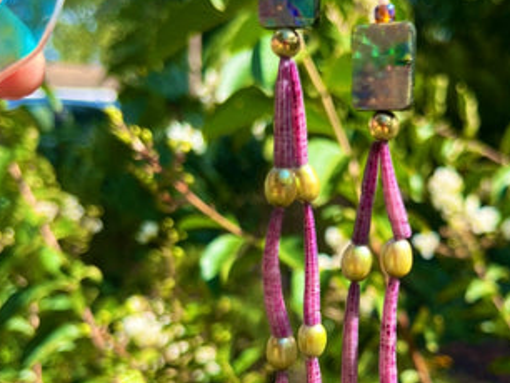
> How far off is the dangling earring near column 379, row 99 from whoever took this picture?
Somewhere near 0.216 m.
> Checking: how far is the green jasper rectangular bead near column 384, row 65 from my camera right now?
The green jasper rectangular bead near column 384, row 65 sits about 0.216 m away.
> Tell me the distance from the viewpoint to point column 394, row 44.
I'd say 0.215 m.
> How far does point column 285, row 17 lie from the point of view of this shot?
Somewhere near 0.215 m.
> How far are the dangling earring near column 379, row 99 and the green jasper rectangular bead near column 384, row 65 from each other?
Close to 0.005 m.
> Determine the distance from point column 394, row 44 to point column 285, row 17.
My estimate is 0.018 m.
